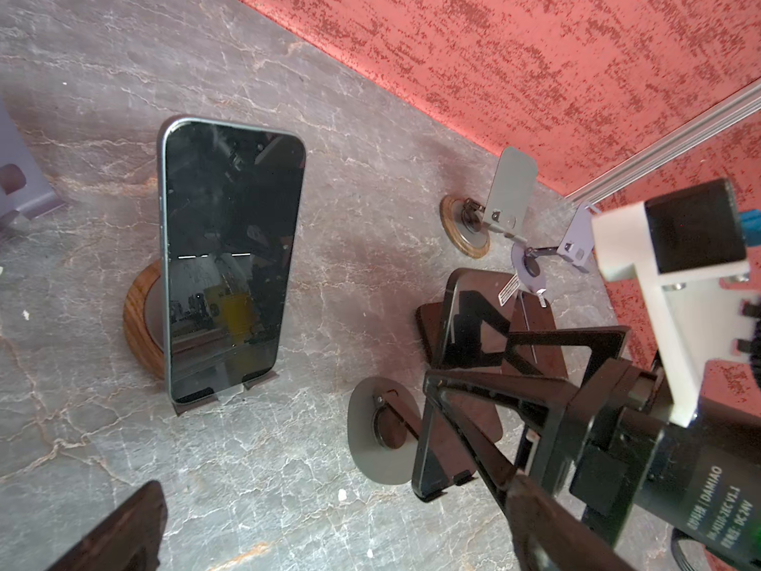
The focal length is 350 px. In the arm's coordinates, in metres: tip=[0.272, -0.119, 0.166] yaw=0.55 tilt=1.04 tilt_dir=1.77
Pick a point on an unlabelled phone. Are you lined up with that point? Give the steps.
Unlabelled phone: pixel (229, 169)
Spot straight below the gripper: (203, 495)
Gap right in the picture ~ -0.037 m (measured in the arm's xy plane; from this camera angle, the point appears right of the landing spot)
Gap up in the picture ~ 0.123 m
Picture right, in the arm's axes = (cos(yaw), sin(yaw)) = (cos(0.55), sin(0.55)) = (0.853, 0.523)
Picture up, in the arm's axes = (-sin(yaw), cos(yaw)) = (-0.523, 0.853)
Move = gap right * picture right + gap up * picture up = -0.037 * (0.853, 0.523) + 0.123 * (-0.523, 0.853) = (-0.096, 0.086) m
Target = tip + move = (0.272, -0.119) + (-0.096, 0.086) = (0.176, -0.033) m
Distance to move = sqrt((-0.096)**2 + 0.086**2) = 0.129 m
Lined up (within 0.02 m)? 0.129 >= 0.02, so no
